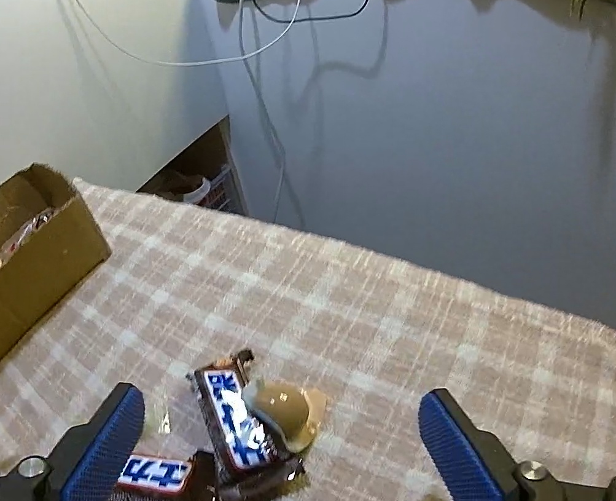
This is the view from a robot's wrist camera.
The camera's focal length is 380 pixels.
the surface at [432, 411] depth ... 0.101 m
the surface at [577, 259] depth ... 0.571 m
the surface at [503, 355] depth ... 0.189 m
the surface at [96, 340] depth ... 0.226 m
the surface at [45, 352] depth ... 0.221 m
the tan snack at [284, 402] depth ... 0.158 m
